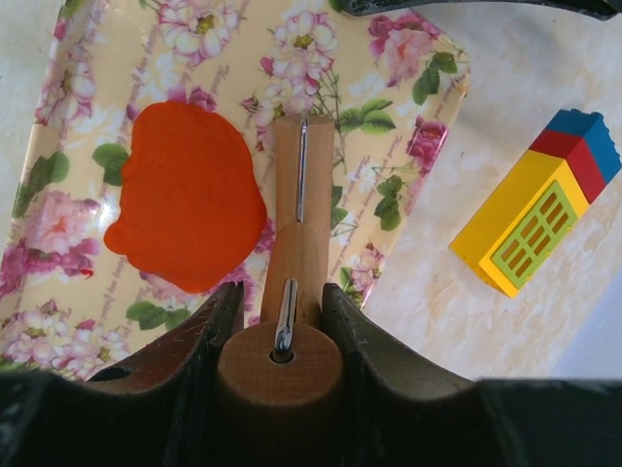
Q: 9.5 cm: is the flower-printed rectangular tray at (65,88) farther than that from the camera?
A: Yep
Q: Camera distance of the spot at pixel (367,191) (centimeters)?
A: Approximately 27.4 cm
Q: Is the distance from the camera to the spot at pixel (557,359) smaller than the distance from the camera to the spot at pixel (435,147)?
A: Nope
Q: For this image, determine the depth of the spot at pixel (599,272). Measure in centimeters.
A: Approximately 45.5 cm
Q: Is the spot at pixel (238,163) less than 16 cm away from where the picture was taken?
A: Nope
